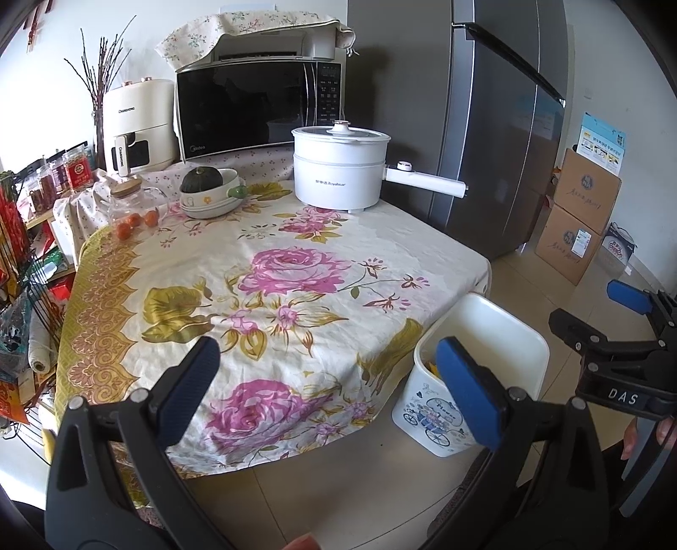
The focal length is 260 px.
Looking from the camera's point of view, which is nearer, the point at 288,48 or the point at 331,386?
the point at 331,386

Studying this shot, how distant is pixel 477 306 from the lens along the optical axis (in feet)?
1.440

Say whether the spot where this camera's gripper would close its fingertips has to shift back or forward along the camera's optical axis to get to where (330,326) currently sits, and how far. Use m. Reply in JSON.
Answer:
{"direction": "forward", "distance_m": 0.186}

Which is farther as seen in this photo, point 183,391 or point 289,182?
point 289,182

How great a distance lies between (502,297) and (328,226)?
71.4cm

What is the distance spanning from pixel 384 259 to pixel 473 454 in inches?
19.12

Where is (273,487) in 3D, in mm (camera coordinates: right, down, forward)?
(-103, 430, 362)

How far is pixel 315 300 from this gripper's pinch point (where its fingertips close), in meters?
0.227

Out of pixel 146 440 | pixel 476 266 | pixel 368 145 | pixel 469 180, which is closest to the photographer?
pixel 146 440

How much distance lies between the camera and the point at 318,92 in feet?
1.941

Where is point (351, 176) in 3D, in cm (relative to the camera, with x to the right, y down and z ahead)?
(5.1, -18.9, 52.4)

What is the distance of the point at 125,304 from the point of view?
32.2 cm

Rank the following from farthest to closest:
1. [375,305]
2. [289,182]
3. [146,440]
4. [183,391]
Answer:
[289,182] > [375,305] > [183,391] > [146,440]

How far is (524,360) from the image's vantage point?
0.374m

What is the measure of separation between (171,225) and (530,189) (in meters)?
1.260

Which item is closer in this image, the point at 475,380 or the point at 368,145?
the point at 475,380

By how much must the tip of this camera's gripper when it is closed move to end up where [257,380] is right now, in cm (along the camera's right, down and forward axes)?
(-7.6, 9.0, 12.7)

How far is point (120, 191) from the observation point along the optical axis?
405mm

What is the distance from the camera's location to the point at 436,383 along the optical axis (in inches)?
12.04

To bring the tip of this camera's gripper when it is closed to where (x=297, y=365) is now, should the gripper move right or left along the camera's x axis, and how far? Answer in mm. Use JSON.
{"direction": "left", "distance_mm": 33}

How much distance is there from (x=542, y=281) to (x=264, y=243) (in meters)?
1.164

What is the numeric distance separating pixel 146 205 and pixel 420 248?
0.623m

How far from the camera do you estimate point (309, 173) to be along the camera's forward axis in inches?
21.27

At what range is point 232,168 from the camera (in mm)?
652

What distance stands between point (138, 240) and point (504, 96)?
3.234ft

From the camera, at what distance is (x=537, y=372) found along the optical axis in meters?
0.312

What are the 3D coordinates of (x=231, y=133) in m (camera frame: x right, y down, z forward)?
(-0.246, -0.343, 0.577)
